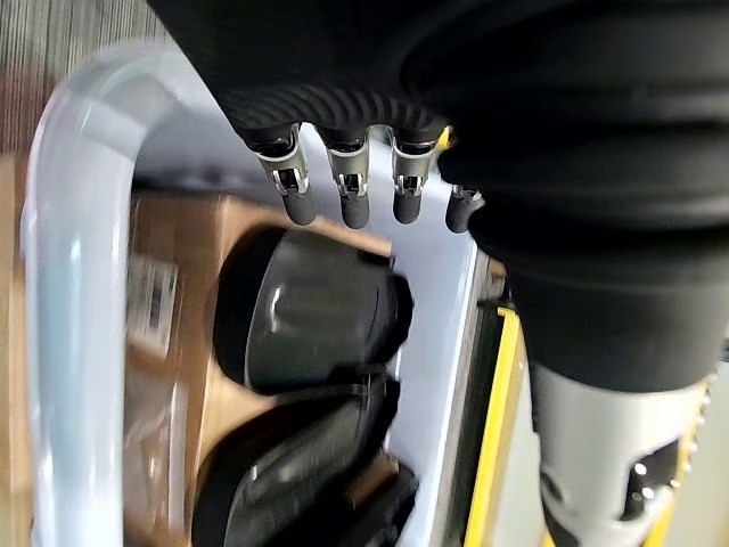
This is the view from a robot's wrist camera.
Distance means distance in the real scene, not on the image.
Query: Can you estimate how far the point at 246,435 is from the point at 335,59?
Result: 262mm
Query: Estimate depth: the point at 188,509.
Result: 238mm
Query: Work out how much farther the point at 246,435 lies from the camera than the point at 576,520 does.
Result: 191mm
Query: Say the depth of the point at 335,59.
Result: 64mm
